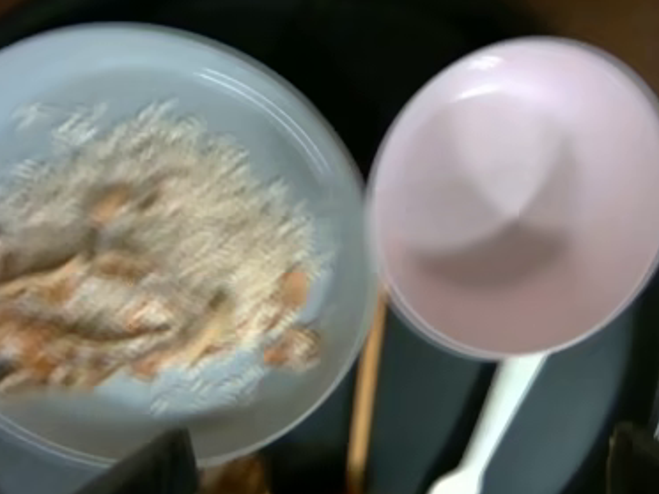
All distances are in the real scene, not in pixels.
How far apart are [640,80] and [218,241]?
0.200m

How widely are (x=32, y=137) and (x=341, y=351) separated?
15.4 centimetres

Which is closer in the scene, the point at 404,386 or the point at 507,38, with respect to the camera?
the point at 507,38

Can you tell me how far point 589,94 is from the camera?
21.2cm

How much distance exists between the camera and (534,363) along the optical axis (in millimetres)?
272

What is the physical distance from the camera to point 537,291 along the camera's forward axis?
0.245 meters

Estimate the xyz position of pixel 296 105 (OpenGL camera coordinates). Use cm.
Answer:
(-1.2, 5.5, -22.7)

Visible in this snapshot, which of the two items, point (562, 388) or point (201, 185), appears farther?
point (562, 388)

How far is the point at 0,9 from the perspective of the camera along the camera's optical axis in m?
0.241

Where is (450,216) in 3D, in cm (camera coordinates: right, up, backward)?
(5.5, 1.3, -25.4)

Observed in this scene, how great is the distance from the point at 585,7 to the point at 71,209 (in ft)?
0.757

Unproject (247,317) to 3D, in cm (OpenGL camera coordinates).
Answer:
(-3.5, -3.1, -25.6)

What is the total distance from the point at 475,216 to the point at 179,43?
0.140 m

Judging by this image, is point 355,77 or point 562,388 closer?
point 355,77

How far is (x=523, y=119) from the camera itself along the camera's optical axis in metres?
0.243

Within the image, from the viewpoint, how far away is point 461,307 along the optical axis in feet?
0.783

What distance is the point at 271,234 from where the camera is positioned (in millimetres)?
253

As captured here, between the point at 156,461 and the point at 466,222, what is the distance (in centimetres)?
19.5

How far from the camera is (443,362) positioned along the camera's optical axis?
0.279 m

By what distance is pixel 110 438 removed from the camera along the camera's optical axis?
0.909 ft

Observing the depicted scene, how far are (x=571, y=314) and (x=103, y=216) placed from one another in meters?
0.194
